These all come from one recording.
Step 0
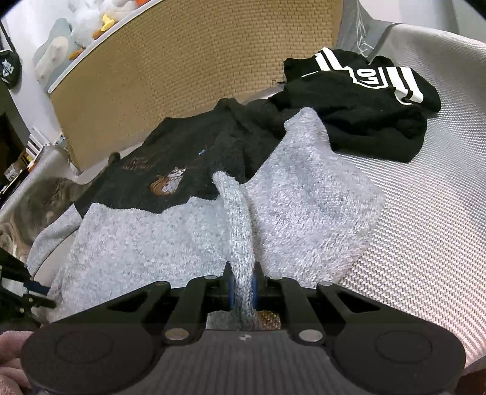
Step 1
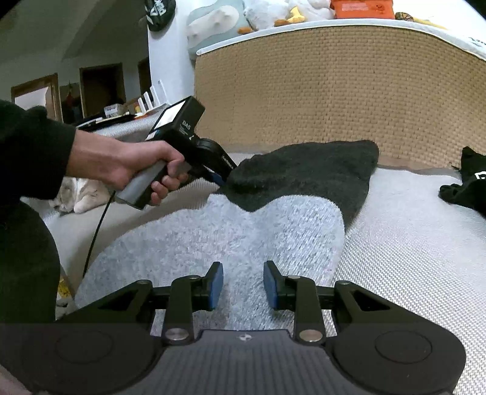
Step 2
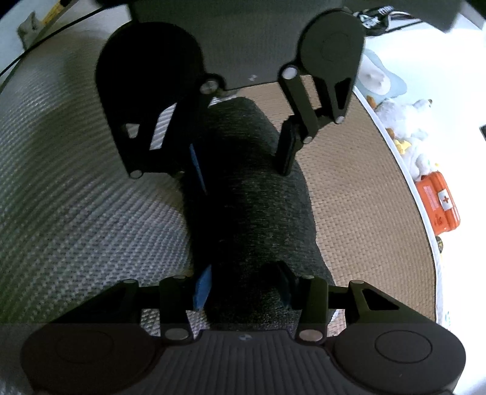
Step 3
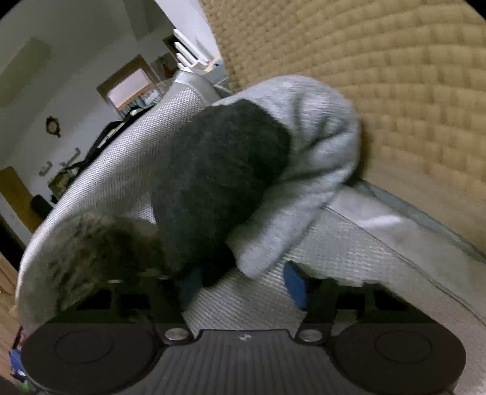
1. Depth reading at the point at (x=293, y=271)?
0.12 metres.
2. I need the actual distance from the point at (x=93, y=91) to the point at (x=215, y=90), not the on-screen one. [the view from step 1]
3.62 metres.
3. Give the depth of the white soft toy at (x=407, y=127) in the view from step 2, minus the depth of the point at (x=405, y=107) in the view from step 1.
0.25 metres.
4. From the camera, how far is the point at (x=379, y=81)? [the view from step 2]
0.70 metres.
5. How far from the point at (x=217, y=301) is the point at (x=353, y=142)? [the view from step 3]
0.16 metres.
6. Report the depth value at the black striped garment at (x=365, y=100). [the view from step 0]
0.26 metres.
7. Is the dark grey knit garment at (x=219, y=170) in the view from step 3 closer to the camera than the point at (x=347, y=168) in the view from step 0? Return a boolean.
True
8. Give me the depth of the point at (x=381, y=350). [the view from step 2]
0.05 metres.
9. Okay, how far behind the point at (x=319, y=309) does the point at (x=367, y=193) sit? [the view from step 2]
0.53 metres.
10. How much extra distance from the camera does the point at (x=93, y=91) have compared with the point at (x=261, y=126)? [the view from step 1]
2.14 metres.
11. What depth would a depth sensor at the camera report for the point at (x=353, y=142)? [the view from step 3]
0.15 metres.
